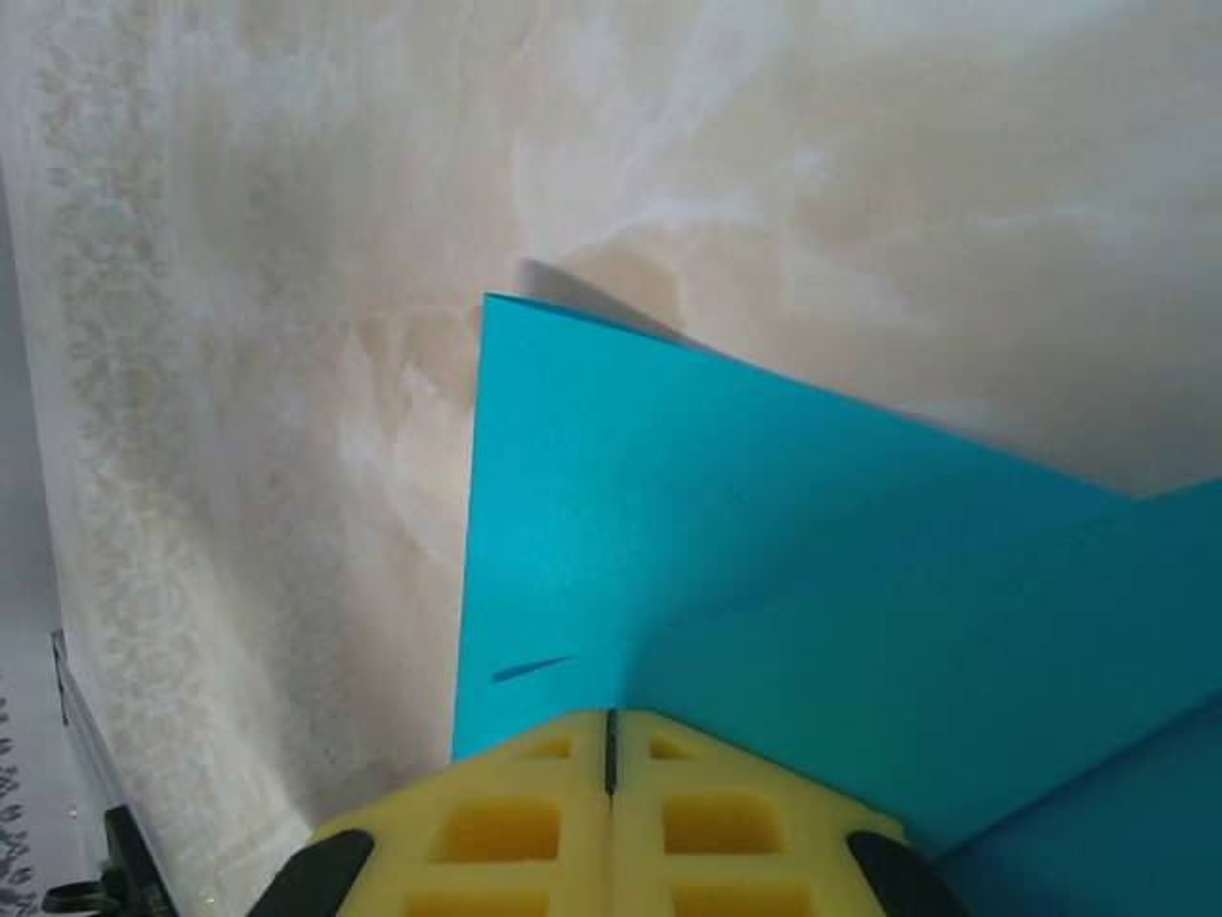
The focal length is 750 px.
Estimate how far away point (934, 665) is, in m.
0.06
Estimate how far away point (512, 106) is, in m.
0.10
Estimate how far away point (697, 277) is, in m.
0.08
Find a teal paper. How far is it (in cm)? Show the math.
Pixel: (944, 692)
Opposite edges: (918, 573), (986, 825)
Apparent size = √((986 - 918)² + (825 - 573)²) = 261 px
True size ≈ 2.2 cm
Distance = focal length × true size / apparent size = 750 × 2.2 / 261 = 6.3 cm
